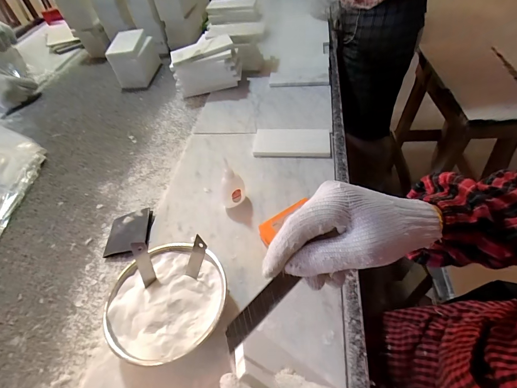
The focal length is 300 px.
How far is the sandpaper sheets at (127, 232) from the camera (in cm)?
49.3
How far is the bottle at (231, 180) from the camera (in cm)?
49.6
